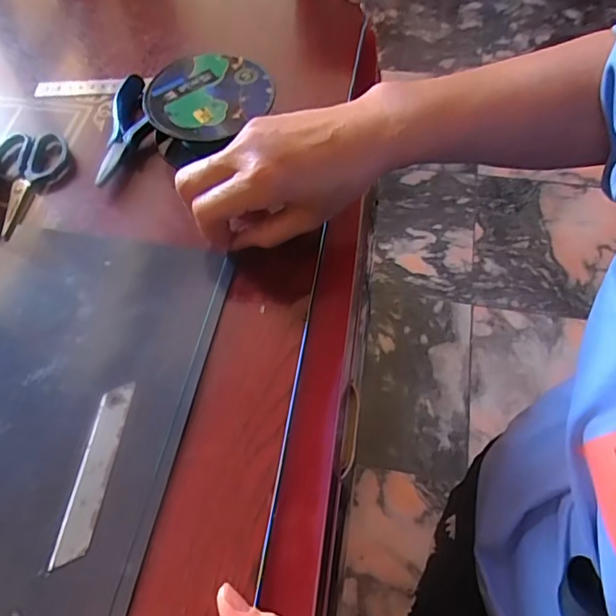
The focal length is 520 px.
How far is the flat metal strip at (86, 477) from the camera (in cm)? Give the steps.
Edges: (123, 384), (65, 564)
True span ~ 11.0 cm
Span in the image = sqrt((123 - 65)**2 + (564 - 384)**2) = 189 px
Depth = focal length * true span / span in the image = 520 * 11.0 / 189 = 30.3 cm
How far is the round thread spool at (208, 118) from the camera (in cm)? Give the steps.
Edges: (151, 124), (269, 74)
True span ~ 10.4 cm
Span in the image = sqrt((269 - 151)**2 + (124 - 74)**2) = 128 px
Depth = focal length * true span / span in the image = 520 * 10.4 / 128 = 42.2 cm
